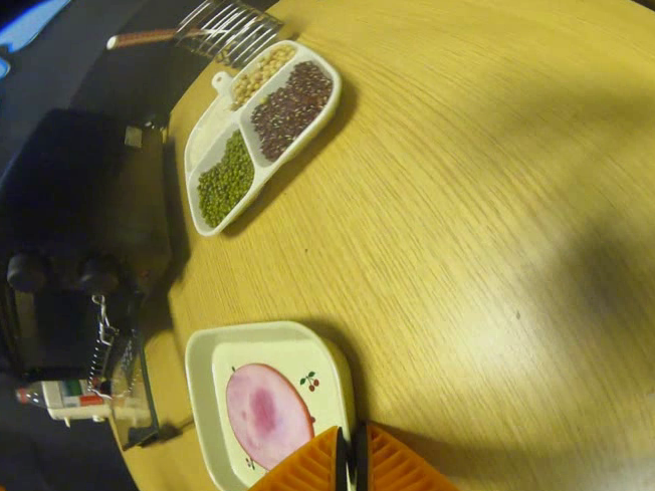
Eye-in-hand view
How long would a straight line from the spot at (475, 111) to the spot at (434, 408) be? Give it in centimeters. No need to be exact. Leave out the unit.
15
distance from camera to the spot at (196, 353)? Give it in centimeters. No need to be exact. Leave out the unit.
21
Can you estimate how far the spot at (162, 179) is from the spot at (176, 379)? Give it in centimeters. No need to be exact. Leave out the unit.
24
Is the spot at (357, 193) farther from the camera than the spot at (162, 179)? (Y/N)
N.
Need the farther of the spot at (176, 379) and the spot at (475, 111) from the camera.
spot at (176, 379)
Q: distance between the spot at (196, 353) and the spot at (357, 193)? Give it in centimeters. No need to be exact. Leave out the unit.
17
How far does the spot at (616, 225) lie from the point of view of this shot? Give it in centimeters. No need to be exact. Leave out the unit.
8
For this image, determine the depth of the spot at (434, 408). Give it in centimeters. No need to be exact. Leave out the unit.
11
